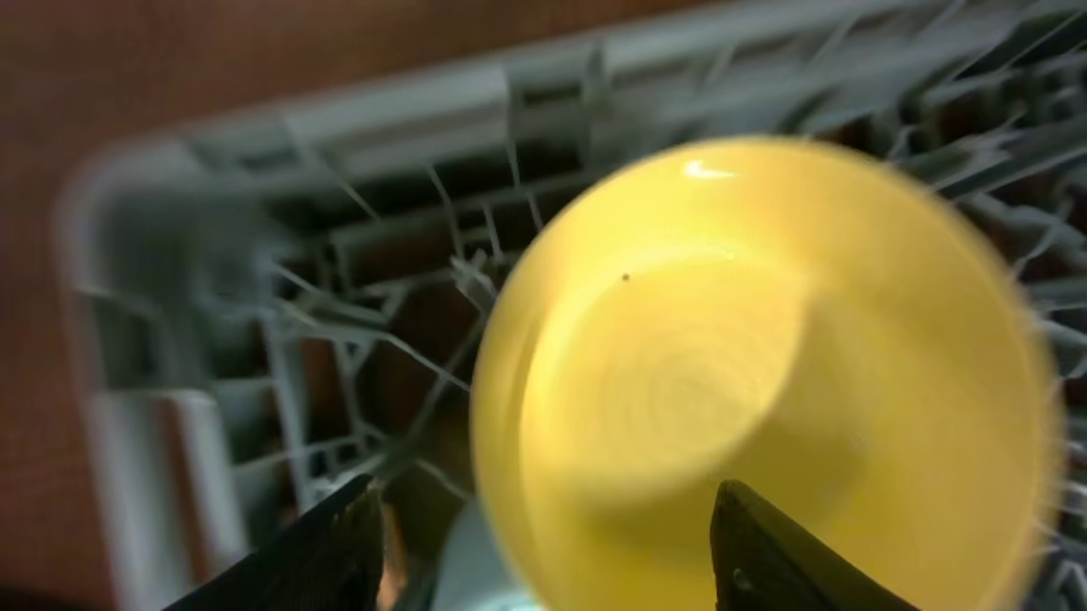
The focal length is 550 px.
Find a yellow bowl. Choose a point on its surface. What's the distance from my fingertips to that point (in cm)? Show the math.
Where the fingertips would meet: at (537, 507), depth ≈ 9.5 cm
Yellow bowl: at (877, 396), depth ≈ 14.9 cm
Forward = object depth − fingertip depth = 14.9 − 9.5 = 5.4 cm
Right of the fingertips ≈ 9.2 cm
Down from the fingertips ≈ -1.0 cm
Straight-line distance = √(forward² + right² + down²) = √(5.4² + 9.2² + (-1.0)²) = 10.7 cm
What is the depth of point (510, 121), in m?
0.182
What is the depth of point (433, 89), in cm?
16.4
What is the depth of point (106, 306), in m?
0.160
